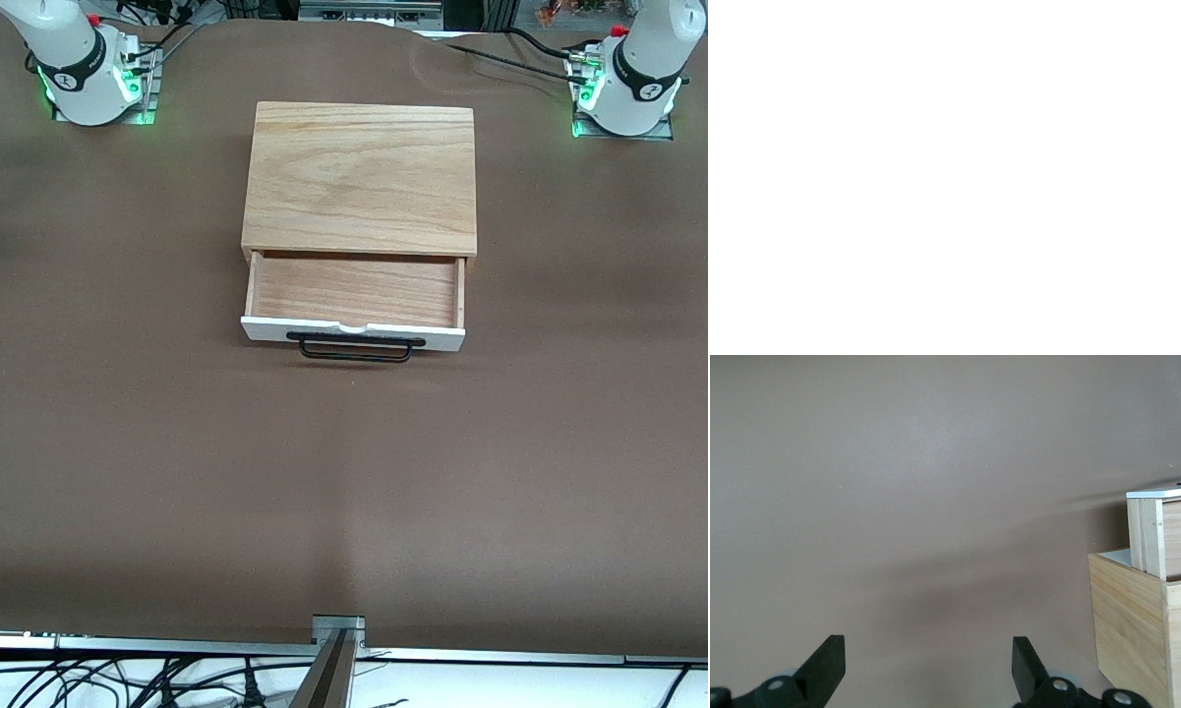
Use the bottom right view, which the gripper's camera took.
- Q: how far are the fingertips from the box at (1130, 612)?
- 44.3 centimetres
